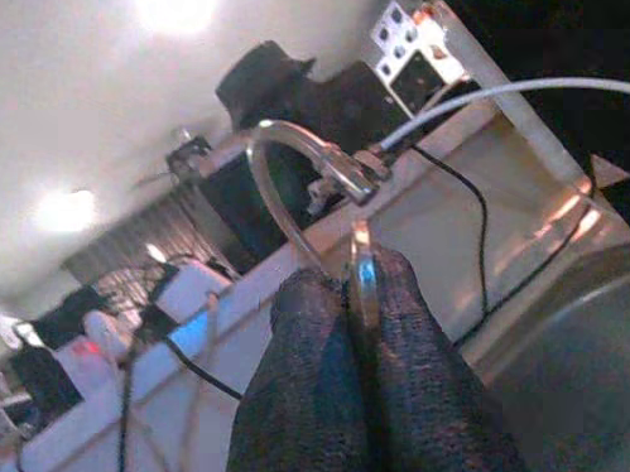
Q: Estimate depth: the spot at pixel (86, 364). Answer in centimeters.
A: Maybe 56.1 centimeters.
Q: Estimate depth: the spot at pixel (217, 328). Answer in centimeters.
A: Maybe 56.5 centimeters.
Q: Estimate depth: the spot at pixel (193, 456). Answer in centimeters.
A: Maybe 52.9 centimeters.
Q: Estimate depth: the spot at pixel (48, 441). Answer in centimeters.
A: Maybe 48.6 centimeters.
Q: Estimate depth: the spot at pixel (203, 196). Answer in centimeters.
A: Maybe 70.7 centimeters.
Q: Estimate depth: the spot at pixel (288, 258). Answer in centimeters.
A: Maybe 59.9 centimeters.
